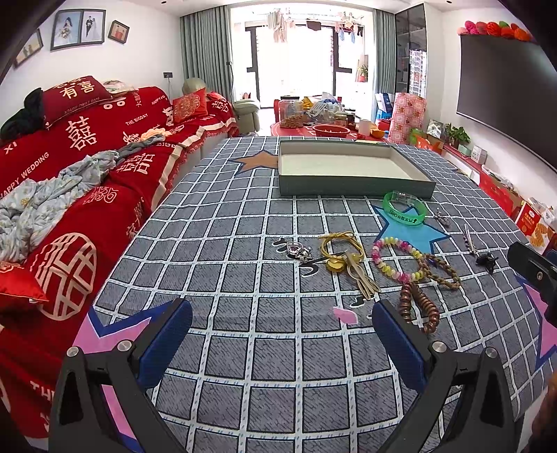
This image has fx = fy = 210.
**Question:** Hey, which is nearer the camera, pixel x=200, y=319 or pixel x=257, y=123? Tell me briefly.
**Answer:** Pixel x=200, y=319, I think.

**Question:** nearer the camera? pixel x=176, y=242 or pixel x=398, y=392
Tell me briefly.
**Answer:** Closer: pixel x=398, y=392

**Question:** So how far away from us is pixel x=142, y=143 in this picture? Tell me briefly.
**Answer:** Roughly 1.060 meters from the viewpoint.

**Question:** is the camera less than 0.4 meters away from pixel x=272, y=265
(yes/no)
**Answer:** Yes

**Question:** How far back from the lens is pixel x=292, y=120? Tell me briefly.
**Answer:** 1.216 meters, roughly.

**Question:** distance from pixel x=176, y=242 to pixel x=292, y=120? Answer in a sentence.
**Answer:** It's about 1.229 meters.

